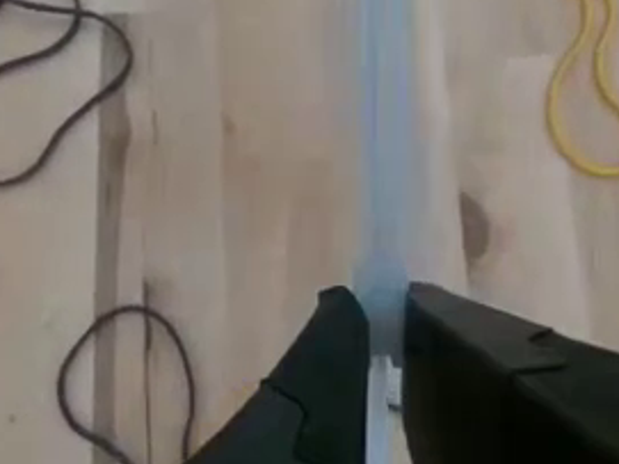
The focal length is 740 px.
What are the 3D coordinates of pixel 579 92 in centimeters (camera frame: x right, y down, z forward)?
(10.6, -5.5, 29.0)

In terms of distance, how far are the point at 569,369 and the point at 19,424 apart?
218 millimetres

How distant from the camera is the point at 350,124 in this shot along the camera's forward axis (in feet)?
0.90

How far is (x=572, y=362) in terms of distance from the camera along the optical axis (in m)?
0.07

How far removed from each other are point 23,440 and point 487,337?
20.6 centimetres

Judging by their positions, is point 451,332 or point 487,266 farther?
point 487,266

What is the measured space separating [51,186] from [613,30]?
22.7cm

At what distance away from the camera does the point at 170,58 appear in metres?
0.27

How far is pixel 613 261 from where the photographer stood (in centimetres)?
27.8

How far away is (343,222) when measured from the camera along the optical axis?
0.879ft

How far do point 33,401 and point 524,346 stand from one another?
209 mm

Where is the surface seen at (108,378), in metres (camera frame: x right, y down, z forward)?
(-0.067, 0.048, 0.249)

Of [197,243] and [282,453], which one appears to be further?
[197,243]

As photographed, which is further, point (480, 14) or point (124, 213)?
point (480, 14)

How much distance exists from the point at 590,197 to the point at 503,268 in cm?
4.6

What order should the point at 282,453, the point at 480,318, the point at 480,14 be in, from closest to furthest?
1. the point at 282,453
2. the point at 480,318
3. the point at 480,14

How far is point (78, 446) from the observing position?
0.800ft

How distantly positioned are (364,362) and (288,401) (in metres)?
0.01

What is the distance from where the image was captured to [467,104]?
0.28m

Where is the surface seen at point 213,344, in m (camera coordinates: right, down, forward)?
(-0.033, 0.038, 0.255)

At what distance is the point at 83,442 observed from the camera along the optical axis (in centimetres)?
24.4

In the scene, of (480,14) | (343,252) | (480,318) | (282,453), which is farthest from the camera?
(480,14)

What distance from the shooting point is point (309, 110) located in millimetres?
275
